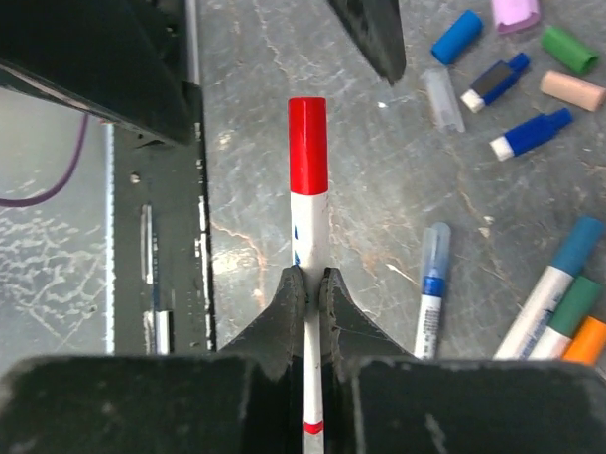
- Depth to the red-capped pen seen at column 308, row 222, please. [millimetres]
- Roughly 139 mm
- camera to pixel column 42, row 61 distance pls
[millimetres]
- Roughly 112 mm
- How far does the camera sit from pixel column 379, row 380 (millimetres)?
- Roughly 33 mm
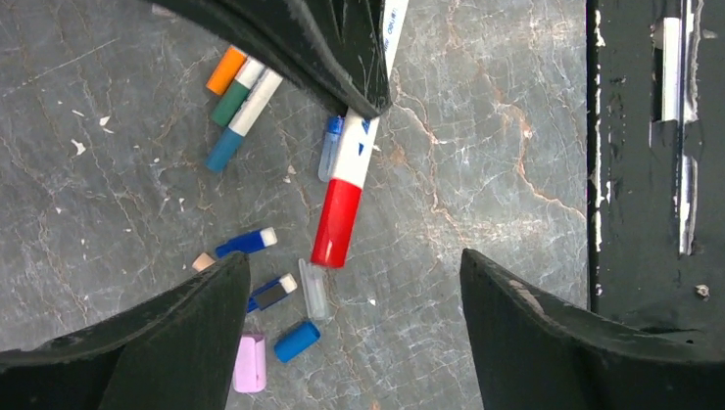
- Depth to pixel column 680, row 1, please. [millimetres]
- Roughly 287 mm
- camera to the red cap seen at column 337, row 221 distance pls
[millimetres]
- Roughly 147 mm
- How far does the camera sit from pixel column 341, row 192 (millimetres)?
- Roughly 149 mm
